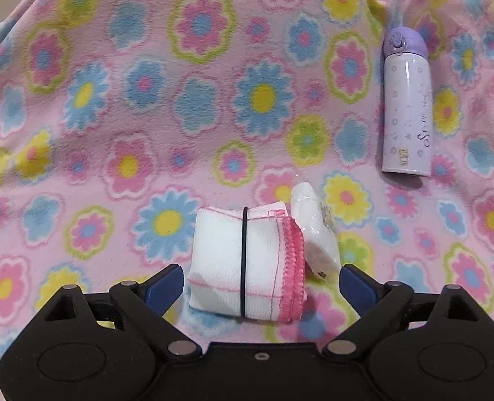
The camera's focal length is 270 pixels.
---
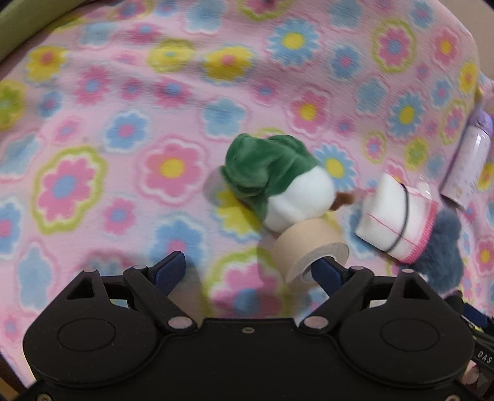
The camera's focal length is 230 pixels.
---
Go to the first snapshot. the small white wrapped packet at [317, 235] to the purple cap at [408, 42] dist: 10.7 in
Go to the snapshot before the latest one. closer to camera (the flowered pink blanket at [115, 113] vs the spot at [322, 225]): the spot at [322, 225]
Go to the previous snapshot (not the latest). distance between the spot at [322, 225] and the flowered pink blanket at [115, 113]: 8.7 in
